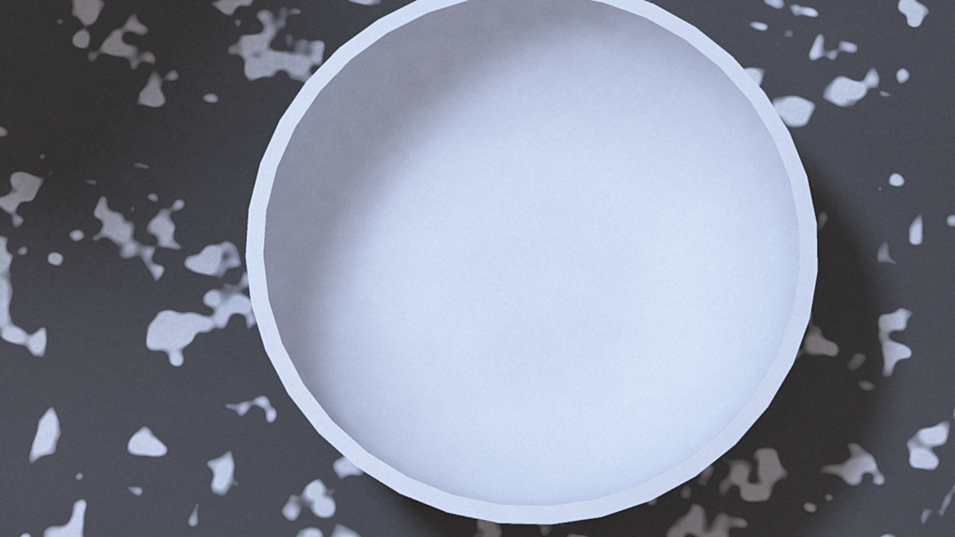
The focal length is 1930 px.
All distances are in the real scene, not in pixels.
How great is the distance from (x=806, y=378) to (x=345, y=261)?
88mm

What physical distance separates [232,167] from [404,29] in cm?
4.8

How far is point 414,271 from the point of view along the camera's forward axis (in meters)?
0.359

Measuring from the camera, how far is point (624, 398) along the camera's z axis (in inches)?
13.79

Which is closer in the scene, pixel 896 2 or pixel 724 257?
pixel 724 257

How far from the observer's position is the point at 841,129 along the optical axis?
370mm

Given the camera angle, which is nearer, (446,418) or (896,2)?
(446,418)

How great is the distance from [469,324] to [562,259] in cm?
2.1

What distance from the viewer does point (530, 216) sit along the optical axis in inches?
14.23

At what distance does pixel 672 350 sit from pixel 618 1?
6.4 centimetres

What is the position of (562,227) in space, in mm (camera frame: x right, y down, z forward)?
(16, -8, 361)

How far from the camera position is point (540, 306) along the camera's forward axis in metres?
0.356

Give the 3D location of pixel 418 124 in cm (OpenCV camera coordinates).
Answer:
(-1.1, -2.7, 36.0)

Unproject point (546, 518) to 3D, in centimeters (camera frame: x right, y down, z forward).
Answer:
(1.1, 4.1, 31.8)

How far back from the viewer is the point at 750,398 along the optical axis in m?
0.323

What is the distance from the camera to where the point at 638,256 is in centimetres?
35.9

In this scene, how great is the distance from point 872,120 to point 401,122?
91mm

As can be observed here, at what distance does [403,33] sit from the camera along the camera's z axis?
34.6 centimetres

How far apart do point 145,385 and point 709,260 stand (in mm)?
107

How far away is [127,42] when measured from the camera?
37.7cm
